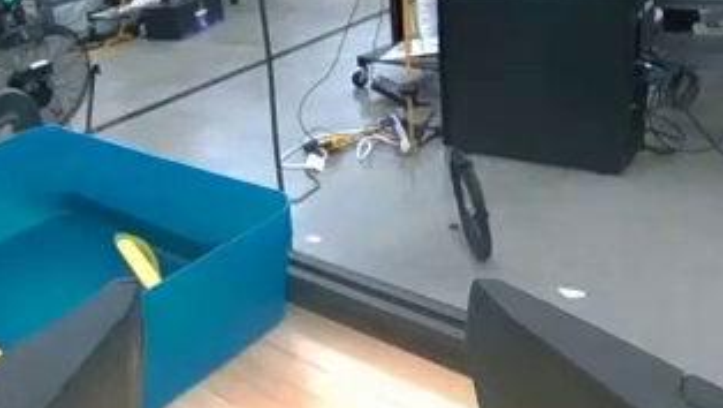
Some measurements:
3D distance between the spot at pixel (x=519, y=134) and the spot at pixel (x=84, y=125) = 72.5 in
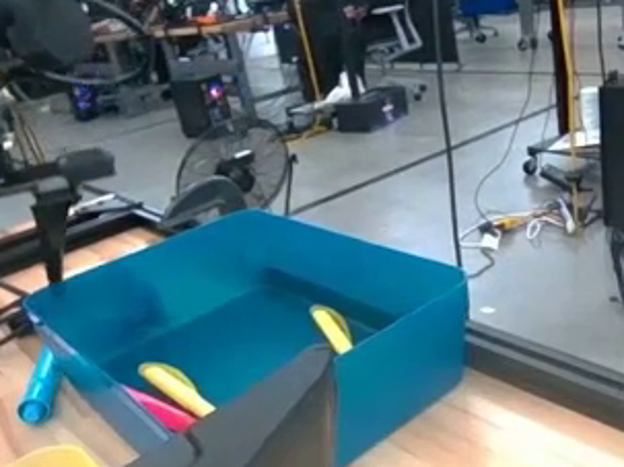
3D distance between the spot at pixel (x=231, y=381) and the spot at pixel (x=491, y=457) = 7.8 in
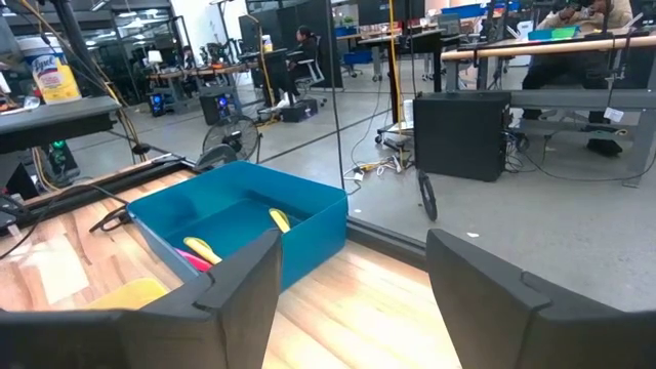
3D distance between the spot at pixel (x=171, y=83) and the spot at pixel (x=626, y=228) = 236.5 in
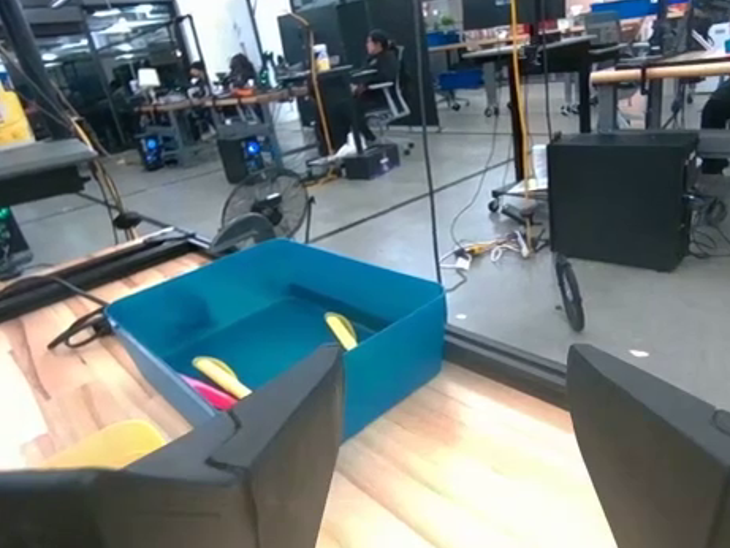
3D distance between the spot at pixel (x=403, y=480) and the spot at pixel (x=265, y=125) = 223.8 in
